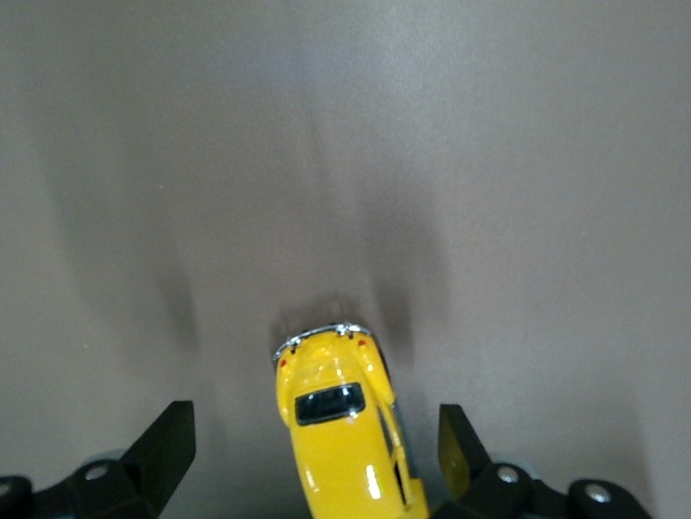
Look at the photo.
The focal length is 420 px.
Query: How far from the camera would you say the point at (267, 42) is (inches)? Leave out the unit.
Result: 5.9
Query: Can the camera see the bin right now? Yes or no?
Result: no
Query: Give a pixel on the car, and its distance along the optical axis in inches.
Result: (340, 434), 5.6 in
